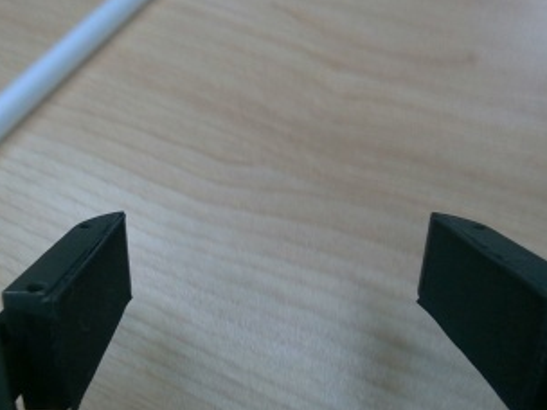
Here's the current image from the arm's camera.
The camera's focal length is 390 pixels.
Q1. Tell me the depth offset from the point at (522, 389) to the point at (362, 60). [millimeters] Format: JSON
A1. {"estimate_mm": 105}

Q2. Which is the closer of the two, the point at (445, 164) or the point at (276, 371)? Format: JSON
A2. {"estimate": "point at (276, 371)"}

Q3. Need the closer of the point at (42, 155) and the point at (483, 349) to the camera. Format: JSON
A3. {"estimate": "point at (483, 349)"}

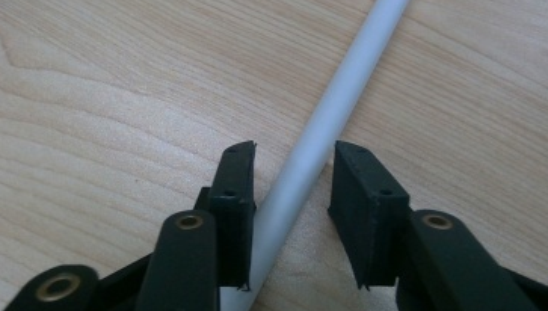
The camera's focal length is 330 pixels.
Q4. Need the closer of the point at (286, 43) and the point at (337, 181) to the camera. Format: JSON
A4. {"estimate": "point at (337, 181)"}

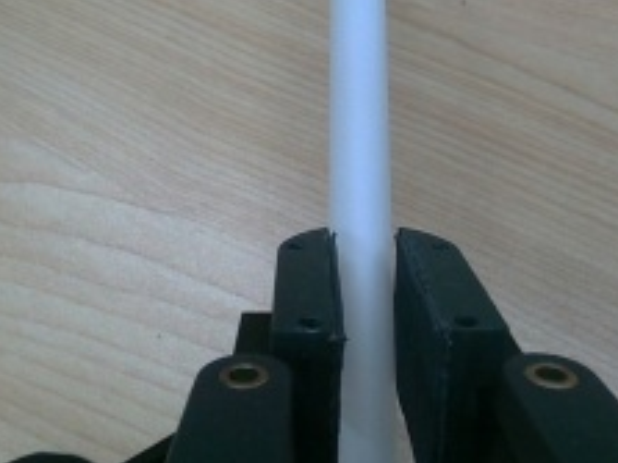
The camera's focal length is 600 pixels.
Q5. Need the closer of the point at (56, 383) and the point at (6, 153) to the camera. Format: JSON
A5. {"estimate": "point at (56, 383)"}

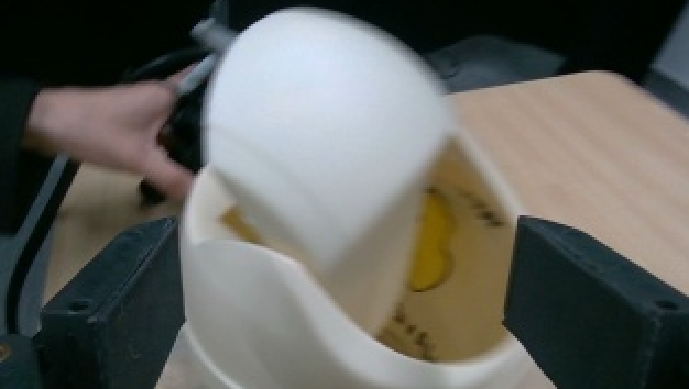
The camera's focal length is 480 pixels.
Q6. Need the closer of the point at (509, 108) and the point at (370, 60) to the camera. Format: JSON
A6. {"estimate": "point at (370, 60)"}

